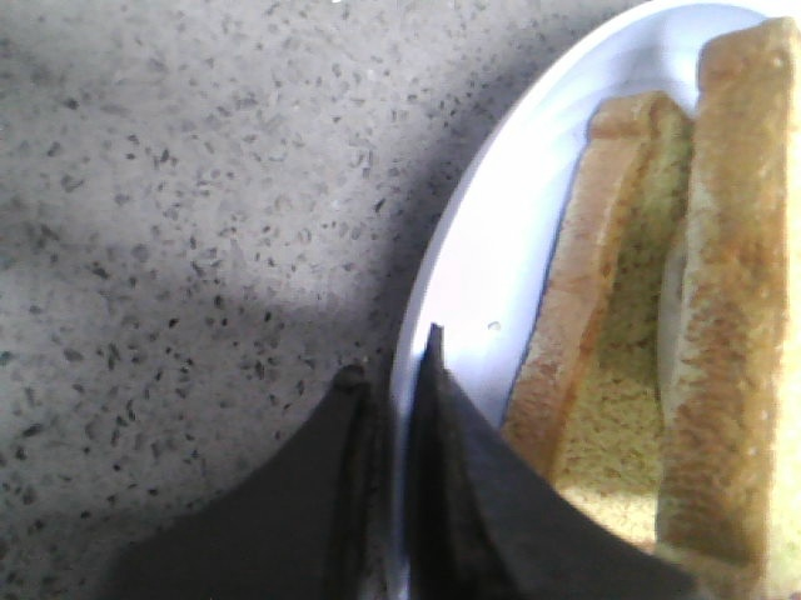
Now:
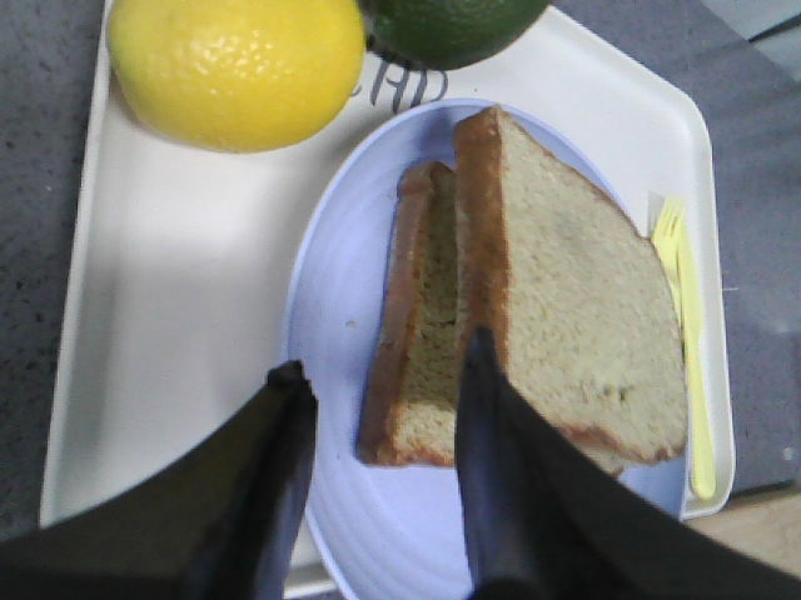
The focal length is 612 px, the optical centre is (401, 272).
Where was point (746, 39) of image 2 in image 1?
out of view
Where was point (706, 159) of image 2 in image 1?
out of view
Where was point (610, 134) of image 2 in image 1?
out of view
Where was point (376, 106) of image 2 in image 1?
out of view
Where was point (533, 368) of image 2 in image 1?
out of view
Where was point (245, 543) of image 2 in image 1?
on the gripper
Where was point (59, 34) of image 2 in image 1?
out of view
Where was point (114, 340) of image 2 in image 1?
out of view
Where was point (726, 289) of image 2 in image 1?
out of view
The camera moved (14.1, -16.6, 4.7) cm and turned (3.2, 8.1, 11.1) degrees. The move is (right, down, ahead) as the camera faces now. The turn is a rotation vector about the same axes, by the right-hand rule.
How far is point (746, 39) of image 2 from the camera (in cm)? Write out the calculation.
In image 1: out of view, so can't triangulate
Depth ≈ 54.1 cm
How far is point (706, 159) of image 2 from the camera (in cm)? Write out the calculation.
In image 1: out of view, so can't triangulate
Depth ≈ 42.8 cm
